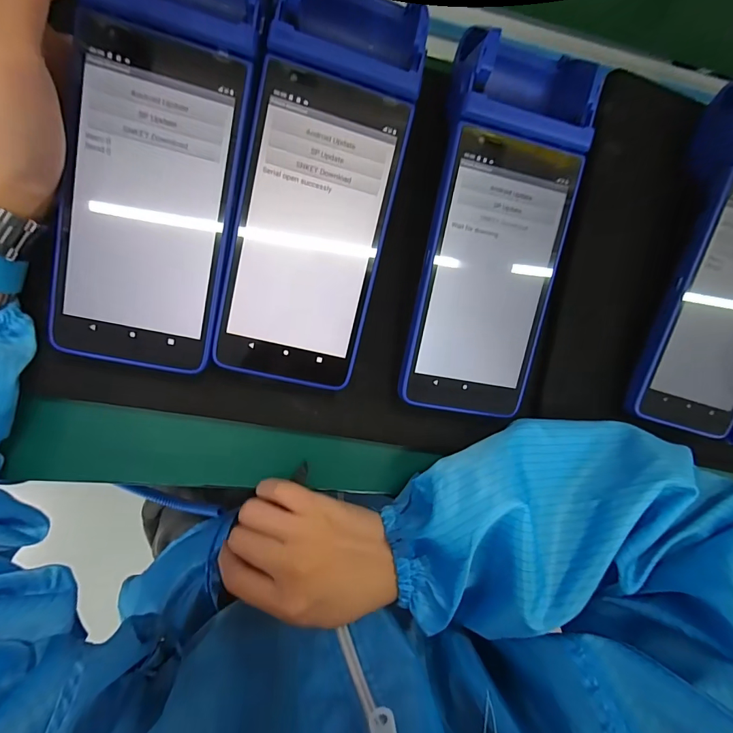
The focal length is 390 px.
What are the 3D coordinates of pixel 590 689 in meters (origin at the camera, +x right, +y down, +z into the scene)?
(0.107, 0.154, 0.188)

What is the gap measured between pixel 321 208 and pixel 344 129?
0.04 m

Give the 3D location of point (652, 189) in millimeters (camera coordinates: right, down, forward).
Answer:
(195, -121, 268)

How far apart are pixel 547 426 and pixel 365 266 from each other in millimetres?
154

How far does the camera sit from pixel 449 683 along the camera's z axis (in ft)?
0.77

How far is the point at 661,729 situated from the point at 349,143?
1.042 ft

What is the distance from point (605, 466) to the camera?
246mm

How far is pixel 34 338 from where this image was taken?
8.24 inches

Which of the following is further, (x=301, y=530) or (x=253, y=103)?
(x=301, y=530)

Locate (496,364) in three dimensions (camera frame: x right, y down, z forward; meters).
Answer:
(0.083, -0.001, 0.250)

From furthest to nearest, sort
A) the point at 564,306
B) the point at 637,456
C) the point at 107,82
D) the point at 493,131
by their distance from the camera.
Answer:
1. the point at 564,306
2. the point at 637,456
3. the point at 493,131
4. the point at 107,82

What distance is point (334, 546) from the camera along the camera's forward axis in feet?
0.75

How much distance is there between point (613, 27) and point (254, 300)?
0.93 m

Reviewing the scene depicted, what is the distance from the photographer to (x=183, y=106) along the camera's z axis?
19.6 centimetres

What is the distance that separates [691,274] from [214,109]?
11.54 inches

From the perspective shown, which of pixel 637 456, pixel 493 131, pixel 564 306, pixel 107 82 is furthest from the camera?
pixel 564 306

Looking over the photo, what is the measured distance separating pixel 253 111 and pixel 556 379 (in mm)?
244

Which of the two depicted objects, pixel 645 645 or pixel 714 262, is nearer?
pixel 645 645

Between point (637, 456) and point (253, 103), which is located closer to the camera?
point (253, 103)

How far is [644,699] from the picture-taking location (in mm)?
188

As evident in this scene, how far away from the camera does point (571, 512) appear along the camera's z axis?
0.784ft

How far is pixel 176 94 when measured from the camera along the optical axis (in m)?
0.20

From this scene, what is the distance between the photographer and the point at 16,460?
0.749 feet
